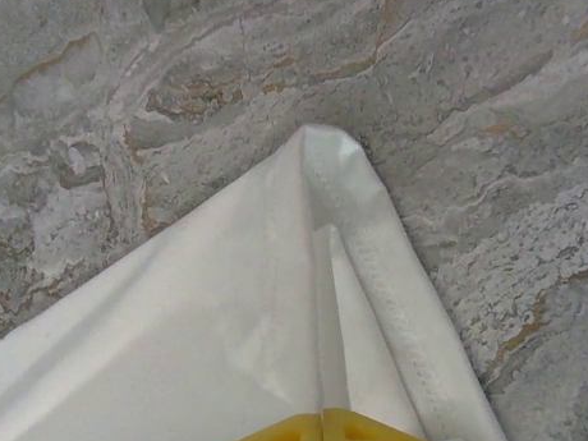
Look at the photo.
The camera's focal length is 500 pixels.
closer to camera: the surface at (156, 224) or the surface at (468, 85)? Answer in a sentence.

In the depth comparison of the surface at (156, 224) and the surface at (468, 85), the closer one is the surface at (468, 85).

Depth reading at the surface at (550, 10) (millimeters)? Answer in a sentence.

Relative to the camera, the surface at (550, 10) sits at a depth of 133 mm.

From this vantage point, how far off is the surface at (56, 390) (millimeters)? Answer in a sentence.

Along the camera's viewing axis, the surface at (56, 390) is 215 mm out.

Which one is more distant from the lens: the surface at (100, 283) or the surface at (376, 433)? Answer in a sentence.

Of the surface at (100, 283) and the surface at (376, 433), the camera is farther from the surface at (100, 283).

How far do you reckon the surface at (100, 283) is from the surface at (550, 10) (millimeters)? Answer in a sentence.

Measured point to point, the surface at (100, 283) and the surface at (550, 10) are 184 mm apart.

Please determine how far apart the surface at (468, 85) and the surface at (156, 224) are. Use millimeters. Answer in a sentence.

The direct distance between the surface at (468, 85) and the surface at (156, 224) works out to 122 mm.

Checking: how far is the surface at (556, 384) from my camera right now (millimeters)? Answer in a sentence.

The depth of the surface at (556, 384) is 140 mm.

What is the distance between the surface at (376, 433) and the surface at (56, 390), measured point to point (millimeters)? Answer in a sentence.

The actual distance between the surface at (376, 433) and the surface at (56, 390) is close to 183 mm.

